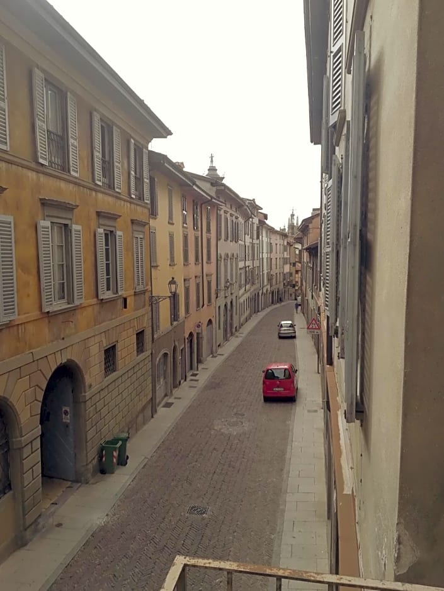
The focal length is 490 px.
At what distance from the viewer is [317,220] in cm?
4406

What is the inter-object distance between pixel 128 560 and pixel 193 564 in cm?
878

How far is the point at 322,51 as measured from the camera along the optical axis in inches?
615

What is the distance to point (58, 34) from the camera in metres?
10.7

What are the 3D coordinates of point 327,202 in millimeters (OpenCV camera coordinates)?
(2279, -2014, 10578)

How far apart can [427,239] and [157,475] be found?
13.3 meters

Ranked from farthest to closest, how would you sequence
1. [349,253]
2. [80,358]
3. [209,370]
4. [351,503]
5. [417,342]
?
[209,370] → [80,358] → [351,503] → [349,253] → [417,342]

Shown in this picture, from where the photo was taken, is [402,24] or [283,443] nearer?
[402,24]

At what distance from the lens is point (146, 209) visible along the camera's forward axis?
18344 mm

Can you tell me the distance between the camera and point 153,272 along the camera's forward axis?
19781mm

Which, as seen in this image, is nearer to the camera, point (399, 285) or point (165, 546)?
point (399, 285)

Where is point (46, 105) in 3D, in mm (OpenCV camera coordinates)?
(-3997, -4319, 11172)

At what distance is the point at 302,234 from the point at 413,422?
54.4m

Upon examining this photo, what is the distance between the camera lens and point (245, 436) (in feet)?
56.5

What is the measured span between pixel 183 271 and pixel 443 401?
77.1 feet

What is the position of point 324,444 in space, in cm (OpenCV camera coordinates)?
(338, 496, 1628)

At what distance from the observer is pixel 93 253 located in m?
13.6

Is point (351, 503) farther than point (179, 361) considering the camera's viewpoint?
No

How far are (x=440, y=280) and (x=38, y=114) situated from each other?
10.4m

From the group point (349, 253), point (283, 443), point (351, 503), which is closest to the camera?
point (349, 253)

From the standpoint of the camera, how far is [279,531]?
35.7 feet

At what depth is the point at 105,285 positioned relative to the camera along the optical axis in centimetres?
1441

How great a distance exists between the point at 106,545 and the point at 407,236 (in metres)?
10.5
